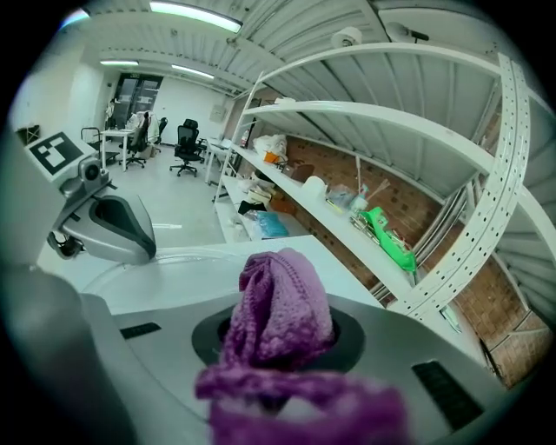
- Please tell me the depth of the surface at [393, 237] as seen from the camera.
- 355 millimeters.
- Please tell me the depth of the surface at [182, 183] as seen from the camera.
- 2063 millimeters.
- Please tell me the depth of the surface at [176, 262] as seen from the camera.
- 123 millimeters.
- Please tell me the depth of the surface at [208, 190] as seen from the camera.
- 2244 millimeters.
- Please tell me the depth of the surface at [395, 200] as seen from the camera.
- 741 millimeters.
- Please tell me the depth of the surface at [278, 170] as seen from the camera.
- 760 millimeters.
